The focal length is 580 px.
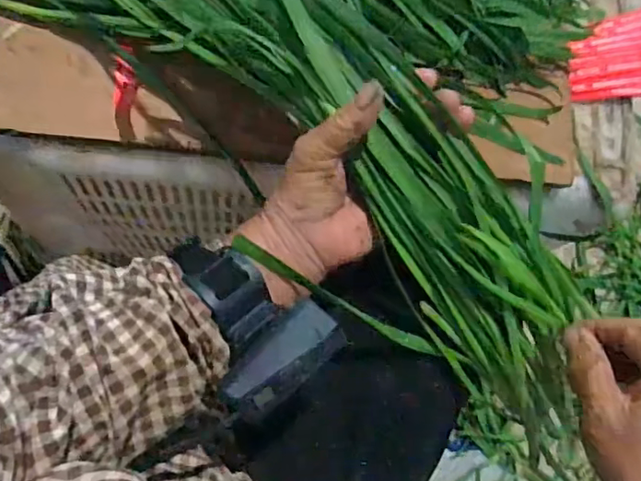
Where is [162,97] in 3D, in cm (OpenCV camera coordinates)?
(-12.0, -10.8, 44.0)

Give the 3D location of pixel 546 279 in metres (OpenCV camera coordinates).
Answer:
(0.138, 0.024, 0.351)

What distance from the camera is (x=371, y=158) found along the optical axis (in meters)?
0.341

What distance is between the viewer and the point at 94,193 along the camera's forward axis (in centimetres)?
49.1

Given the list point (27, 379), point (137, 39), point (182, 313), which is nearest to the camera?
point (27, 379)

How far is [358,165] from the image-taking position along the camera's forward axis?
0.344 m

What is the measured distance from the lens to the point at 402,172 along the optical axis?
34.3 centimetres

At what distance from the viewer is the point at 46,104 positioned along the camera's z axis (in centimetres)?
42.9

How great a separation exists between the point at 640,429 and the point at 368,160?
204 millimetres

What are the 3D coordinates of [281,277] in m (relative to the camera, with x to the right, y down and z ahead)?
(-0.023, 0.022, 0.340)

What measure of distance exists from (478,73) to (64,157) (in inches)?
13.03

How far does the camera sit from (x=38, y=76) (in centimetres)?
43.4

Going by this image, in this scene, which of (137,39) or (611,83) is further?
(611,83)

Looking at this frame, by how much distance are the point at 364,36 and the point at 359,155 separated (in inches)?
2.84

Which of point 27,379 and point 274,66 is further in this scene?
point 274,66

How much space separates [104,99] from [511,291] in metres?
0.322

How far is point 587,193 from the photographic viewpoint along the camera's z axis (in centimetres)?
49.8

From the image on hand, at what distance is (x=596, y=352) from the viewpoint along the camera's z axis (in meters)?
0.324

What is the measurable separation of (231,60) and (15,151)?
0.661 ft

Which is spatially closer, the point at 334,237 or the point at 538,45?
the point at 334,237

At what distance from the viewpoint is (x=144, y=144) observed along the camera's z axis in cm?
43.9

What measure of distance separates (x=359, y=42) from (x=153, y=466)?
0.284 m

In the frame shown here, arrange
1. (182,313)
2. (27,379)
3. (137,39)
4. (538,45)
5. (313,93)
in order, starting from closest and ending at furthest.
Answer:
(27,379) < (182,313) < (313,93) < (137,39) < (538,45)
